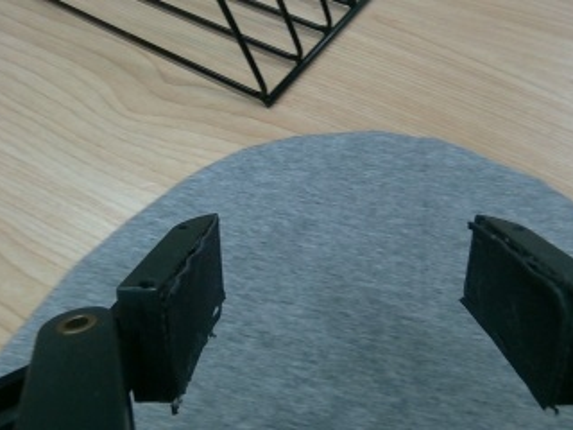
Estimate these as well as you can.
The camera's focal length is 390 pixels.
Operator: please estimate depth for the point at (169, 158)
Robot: Close to 18.0 centimeters.
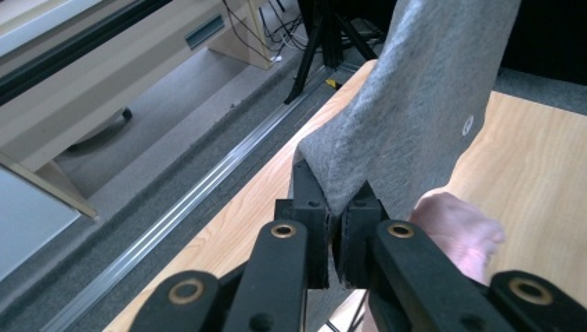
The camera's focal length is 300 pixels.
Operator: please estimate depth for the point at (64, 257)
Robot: Close to 121.0 centimeters.
